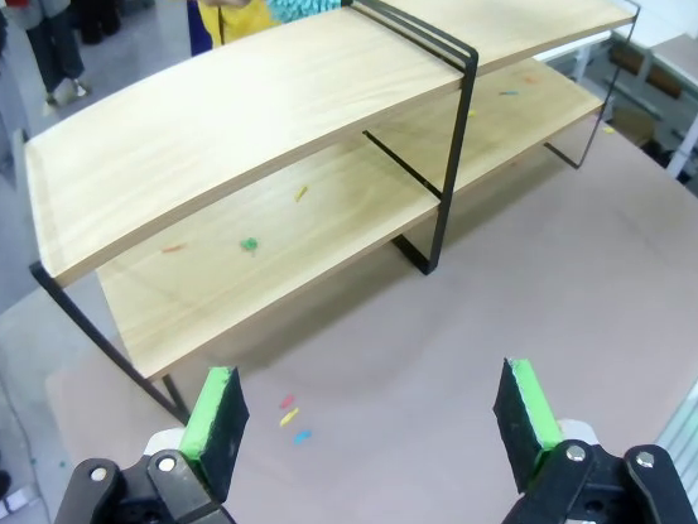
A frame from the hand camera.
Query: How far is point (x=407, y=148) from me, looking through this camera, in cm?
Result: 60.6 centimetres
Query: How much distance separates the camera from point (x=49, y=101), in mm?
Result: 2239 millimetres
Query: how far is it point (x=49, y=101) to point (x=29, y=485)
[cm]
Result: 214.8 centimetres
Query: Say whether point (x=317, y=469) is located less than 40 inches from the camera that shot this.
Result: Yes
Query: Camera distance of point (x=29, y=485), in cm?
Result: 119.9 centimetres
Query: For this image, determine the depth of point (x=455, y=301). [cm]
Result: 65.2 centimetres
